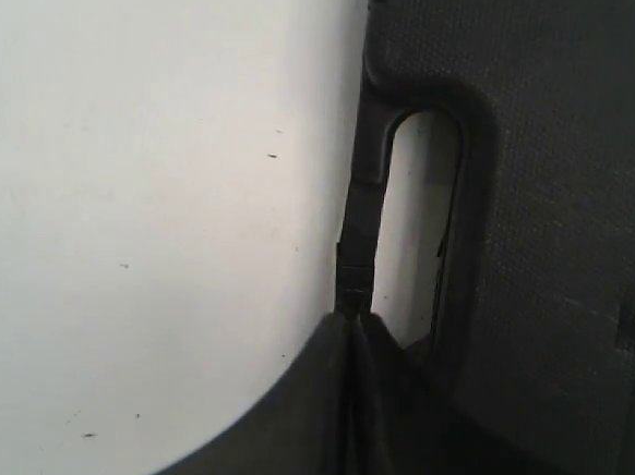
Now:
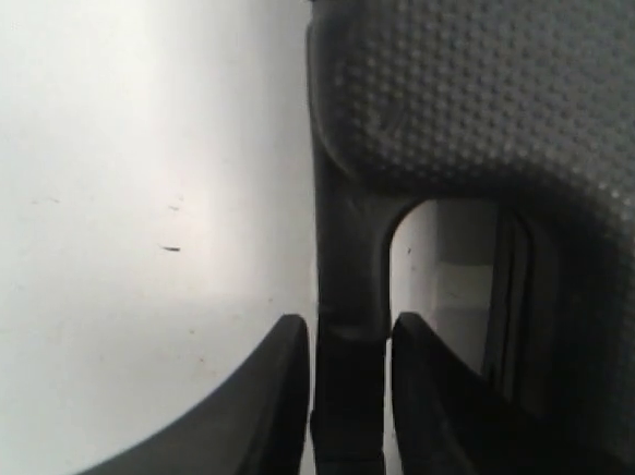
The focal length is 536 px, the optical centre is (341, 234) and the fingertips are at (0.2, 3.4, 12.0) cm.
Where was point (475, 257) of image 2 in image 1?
[444, 178]
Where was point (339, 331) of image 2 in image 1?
[358, 175]
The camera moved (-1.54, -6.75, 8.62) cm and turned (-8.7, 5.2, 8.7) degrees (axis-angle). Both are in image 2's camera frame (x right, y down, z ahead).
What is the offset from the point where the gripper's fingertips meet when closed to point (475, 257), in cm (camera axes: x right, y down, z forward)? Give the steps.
Match in image 1: (444, 178)
Lens distortion: small
With the camera's turn undone = (444, 178) rotated by (8.7, -5.2, -8.7) degrees = (381, 84)
Parallax in y = 84 - 257 = -173 px
Pixels from centre = 84 - 234 = -150 px
Depth = (focal length × move down - pixels from centre × move ahead) / parallax = (536 × (-6.75) - (-150) × 8.62) / (-173) = (-3618 - (-1293)) / (-173) = -2325 / (-173) = 13.4 cm
Right of the camera = (x - centre x) × depth / focal length = (475 - 341) × 13.4 / 536 = 3.4 cm
Down from the camera = (y - centre y) × depth / focal length = (257 - 234) × 13.4 / 536 = 0.6 cm
Offset = (right, down, depth) - fingertips = (3.4, 0.6, 13.4) - (0.2, 3.4, 12.0) = (3.2, -2.8, 1.4) cm
Between the fingers? no
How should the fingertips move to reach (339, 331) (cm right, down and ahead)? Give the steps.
Match in image 1: (358, 175)
Lens distortion: small
With the camera's turn undone = (358, 175) rotated by (8.7, -5.2, -8.7) degrees = (293, 92)
Parallax in y = 92 - 331 = -239 px
Pixels from centre = 92 - 234 = -142 px
Depth = (focal length × move down - pixels from centre × move ahead) / parallax = (536 × (-6.75) - (-142) × 8.62) / (-239) = (-3618 - (-1224.04)) / (-239) = -2393.96 / (-239) = 10.0 cm
Right of the camera = (x - centre x) × depth / focal length = (339 - 341) × 10.0 / 536 = 0.0 cm
Down from the camera = (y - centre y) × depth / focal length = (331 - 234) × 10.0 / 536 = 1.8 cm
Offset = (right, down, depth) - fingertips = (0.0, 1.8, 10.0) - (0.2, 3.4, 12.0) = (-0.2, -1.6, -2.0) cm
Between the fingers? no
